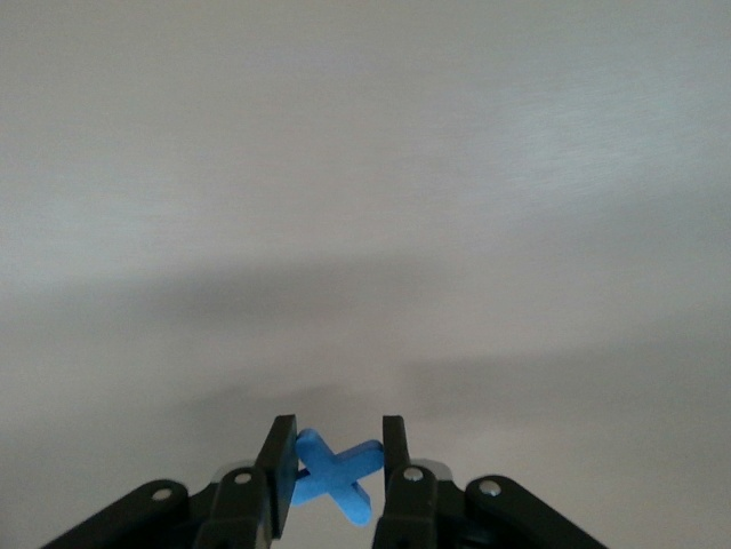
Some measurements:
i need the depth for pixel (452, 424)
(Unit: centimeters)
That's 22 centimeters.
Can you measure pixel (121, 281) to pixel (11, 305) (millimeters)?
61 millimeters
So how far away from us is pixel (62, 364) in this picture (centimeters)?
23 centimeters, roughly.
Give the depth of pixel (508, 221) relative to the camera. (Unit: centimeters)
About 21 centimeters.
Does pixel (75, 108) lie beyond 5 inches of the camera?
yes
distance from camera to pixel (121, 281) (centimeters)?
About 22 centimeters from the camera.
